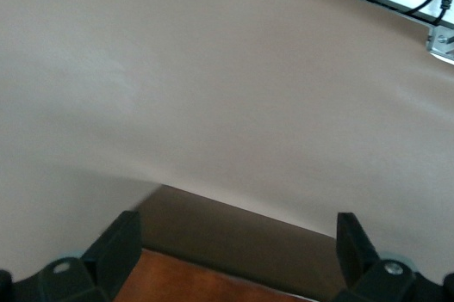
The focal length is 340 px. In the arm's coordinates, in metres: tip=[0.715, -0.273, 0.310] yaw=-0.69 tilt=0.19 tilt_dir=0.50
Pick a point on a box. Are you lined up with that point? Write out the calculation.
Box: at (214, 293)
Spot straight below the gripper: (237, 166)
Offset right in the image ≈ -0.019 m
Offset up in the image ≈ -0.079 m
Image right, in the arm's axes = (cos(yaw), sin(yaw)) = (cos(-0.69), sin(-0.69)) = (0.771, -0.637)
Image up, in the arm's axes = (-sin(yaw), cos(yaw)) = (0.637, 0.771)
Move = offset right · image right + offset up · image up = -0.019 · (0.771, -0.637) + (-0.079) · (0.637, 0.771) = (-0.065, -0.049) m
New position = tip + move = (0.715, -0.273) + (-0.065, -0.049) = (0.650, -0.322) m
Distance to move = √((-0.065)² + (-0.049)²) = 0.081 m
Lined up (within 0.02 m)? 0.081 ≥ 0.02, so no
